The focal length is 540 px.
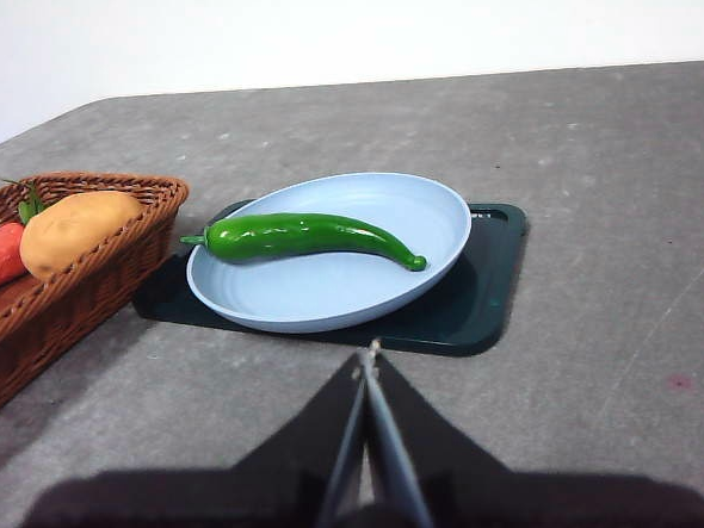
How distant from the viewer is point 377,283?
35.9cm

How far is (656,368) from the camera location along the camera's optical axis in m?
0.267

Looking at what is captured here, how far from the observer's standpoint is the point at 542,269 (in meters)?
0.349

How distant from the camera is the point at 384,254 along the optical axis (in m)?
0.374

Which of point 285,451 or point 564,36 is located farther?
point 564,36

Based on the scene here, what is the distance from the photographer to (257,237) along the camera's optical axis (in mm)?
387

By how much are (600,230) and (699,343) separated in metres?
0.118

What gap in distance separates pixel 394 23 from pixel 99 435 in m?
0.613

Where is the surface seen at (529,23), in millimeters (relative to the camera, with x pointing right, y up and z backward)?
(215, 293, -650)

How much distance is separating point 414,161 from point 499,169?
0.087 meters

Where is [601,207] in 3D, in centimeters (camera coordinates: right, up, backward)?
(18.5, 4.2, -39.6)

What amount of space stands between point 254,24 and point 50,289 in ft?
1.937

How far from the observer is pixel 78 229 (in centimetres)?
37.6

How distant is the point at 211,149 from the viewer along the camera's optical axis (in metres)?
0.663

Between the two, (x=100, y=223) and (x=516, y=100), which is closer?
(x=100, y=223)

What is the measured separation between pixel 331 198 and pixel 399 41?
37.4 cm

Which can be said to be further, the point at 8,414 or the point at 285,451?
the point at 8,414

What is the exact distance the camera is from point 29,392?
33.9 cm

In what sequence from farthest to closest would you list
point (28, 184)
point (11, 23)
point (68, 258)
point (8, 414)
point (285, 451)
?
point (11, 23)
point (28, 184)
point (68, 258)
point (8, 414)
point (285, 451)

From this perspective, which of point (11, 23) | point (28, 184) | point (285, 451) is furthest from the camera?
point (11, 23)

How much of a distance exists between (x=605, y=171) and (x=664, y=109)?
14.3 cm

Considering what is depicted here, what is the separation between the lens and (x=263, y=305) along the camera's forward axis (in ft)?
1.186

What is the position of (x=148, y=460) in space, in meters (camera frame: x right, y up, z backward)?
(-0.103, -0.100, -0.278)
